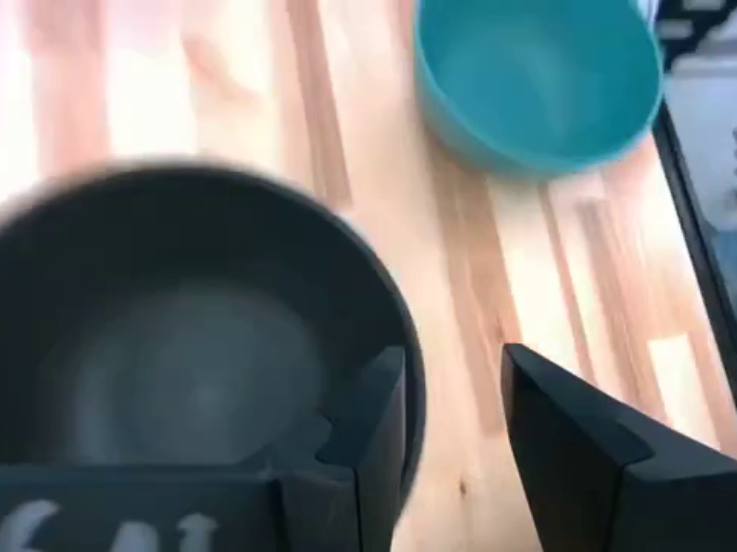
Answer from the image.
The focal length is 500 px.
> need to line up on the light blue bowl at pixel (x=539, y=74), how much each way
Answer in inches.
Right: 3.1 in; up: 2.9 in.
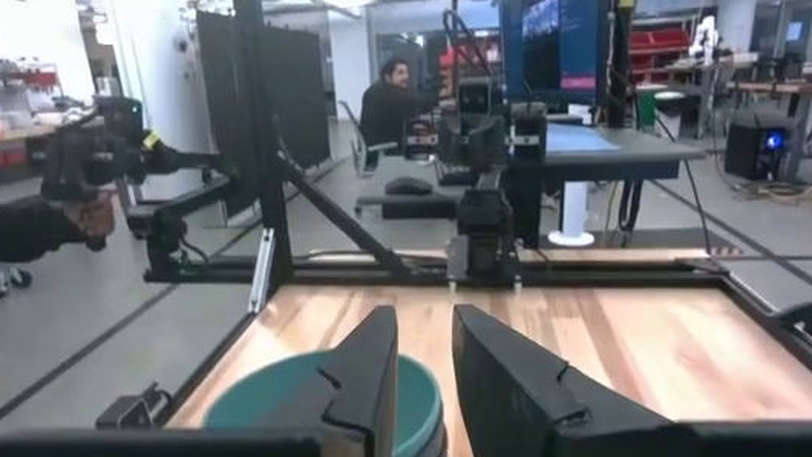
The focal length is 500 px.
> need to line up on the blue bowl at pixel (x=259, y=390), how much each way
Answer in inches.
Left: 3.7 in; down: 6.8 in.
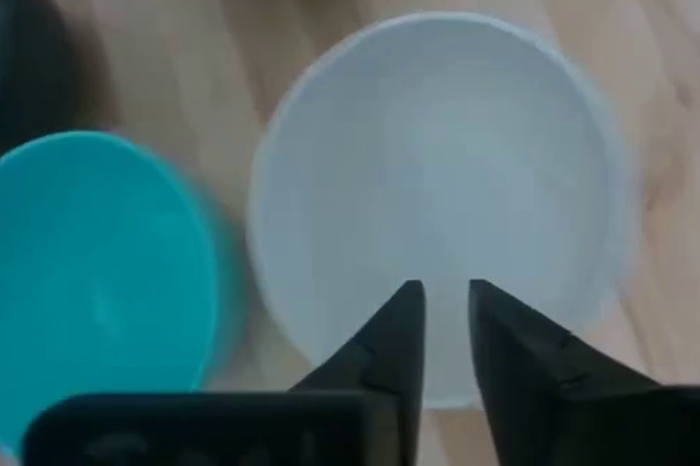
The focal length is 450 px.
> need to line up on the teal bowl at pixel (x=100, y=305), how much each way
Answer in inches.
Left: 7.6 in; down: 3.5 in.
